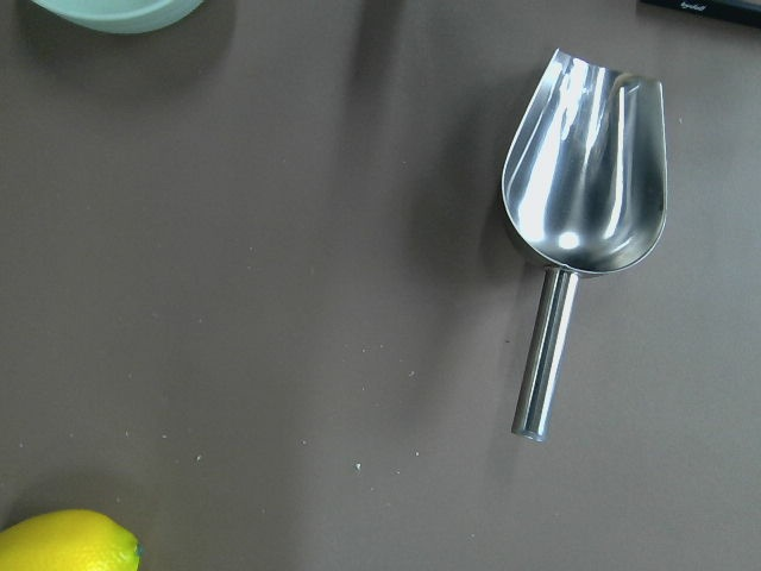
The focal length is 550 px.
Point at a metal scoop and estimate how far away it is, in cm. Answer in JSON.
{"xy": [585, 165], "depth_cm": 33.3}
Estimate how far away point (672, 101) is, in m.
0.358
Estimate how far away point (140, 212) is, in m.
0.339
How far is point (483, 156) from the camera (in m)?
0.351
